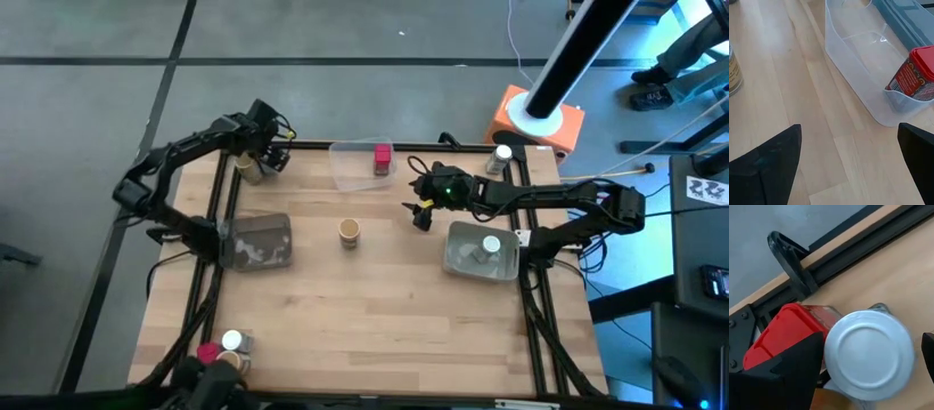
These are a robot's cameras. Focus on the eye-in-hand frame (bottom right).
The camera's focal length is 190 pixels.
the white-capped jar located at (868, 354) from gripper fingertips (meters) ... 0.02
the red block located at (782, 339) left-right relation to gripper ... left
